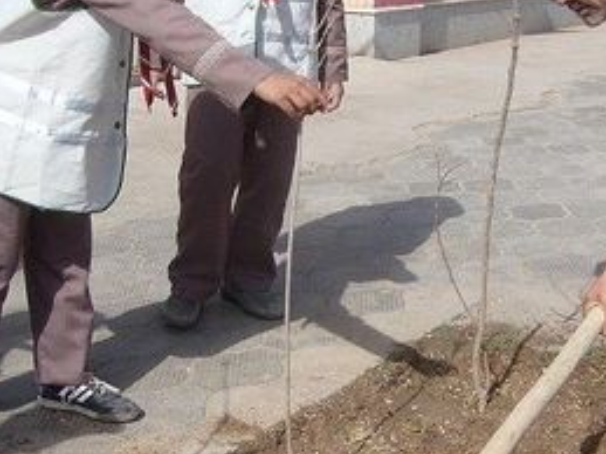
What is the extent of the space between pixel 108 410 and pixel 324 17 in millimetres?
1509

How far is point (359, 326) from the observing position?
156 inches

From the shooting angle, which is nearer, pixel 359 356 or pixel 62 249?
pixel 62 249

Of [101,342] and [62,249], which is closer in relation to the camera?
[62,249]

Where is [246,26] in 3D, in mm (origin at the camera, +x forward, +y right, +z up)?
(3588, -180, 645)

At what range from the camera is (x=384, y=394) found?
133 inches

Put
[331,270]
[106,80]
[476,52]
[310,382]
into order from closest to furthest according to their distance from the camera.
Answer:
1. [106,80]
2. [310,382]
3. [331,270]
4. [476,52]

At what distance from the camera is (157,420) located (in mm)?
3213

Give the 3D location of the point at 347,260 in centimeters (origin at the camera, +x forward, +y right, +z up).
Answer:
(468, 19, -14)

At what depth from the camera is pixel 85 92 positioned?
2796 millimetres

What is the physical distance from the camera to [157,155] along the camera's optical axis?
21.1 feet

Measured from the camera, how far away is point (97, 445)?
305 cm

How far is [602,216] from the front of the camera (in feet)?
17.5

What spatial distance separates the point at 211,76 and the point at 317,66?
51.7 inches

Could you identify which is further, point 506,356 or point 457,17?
point 457,17

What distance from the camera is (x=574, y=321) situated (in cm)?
395

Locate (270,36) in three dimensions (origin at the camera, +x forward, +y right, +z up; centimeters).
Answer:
(364, -11, 62)

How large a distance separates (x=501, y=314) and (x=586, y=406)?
799 mm

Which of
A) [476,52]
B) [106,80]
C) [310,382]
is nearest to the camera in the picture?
[106,80]

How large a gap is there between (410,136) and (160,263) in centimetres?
295

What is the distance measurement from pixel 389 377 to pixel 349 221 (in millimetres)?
1850

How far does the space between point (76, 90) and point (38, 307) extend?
72cm

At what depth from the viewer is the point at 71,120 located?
2.79m
